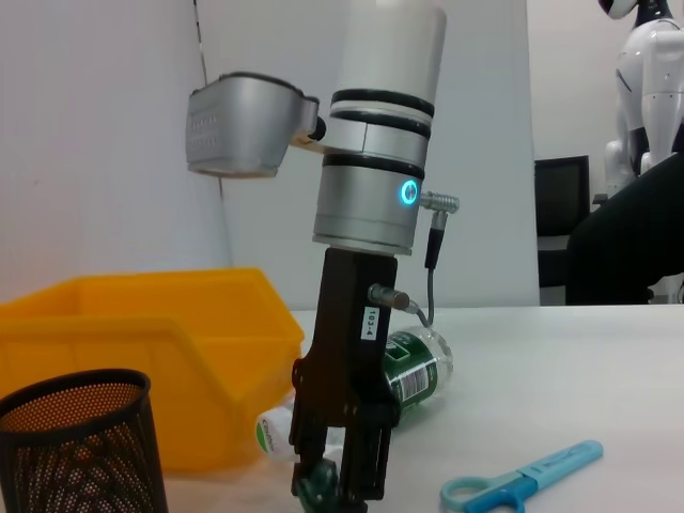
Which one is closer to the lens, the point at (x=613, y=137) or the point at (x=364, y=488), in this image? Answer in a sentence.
For the point at (x=613, y=137) versus the point at (x=364, y=488), closer to the camera is the point at (x=364, y=488).
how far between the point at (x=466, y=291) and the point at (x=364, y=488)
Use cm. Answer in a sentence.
The direct distance between the point at (x=466, y=291) and the point at (x=364, y=488) works out to 48.6 cm.
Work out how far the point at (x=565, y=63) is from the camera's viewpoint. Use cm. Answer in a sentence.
From the viewpoint of this photo, the point at (x=565, y=63) is 233.9 cm away.
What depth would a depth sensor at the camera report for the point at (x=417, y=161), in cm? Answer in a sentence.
Measured from the camera, the point at (x=417, y=161) is 31.9 cm away.
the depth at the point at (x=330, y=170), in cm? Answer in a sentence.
In camera coordinates, the point at (x=330, y=170) has a depth of 32.2 cm.
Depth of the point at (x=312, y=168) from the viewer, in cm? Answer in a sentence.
The depth of the point at (x=312, y=168) is 81.2 cm.
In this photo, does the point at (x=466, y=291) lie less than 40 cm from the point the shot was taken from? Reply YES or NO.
NO
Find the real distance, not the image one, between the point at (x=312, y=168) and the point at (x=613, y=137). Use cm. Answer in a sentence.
A string stretched from the point at (x=312, y=168) to the point at (x=613, y=137) would measure 187.2 cm.
